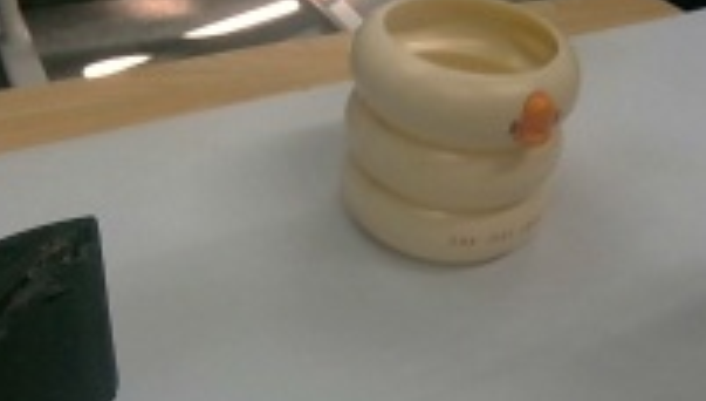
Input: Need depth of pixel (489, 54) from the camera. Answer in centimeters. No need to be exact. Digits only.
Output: 38
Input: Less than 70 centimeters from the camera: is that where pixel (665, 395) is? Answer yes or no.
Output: yes
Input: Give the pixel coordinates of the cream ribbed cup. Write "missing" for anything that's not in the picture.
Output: (461, 124)
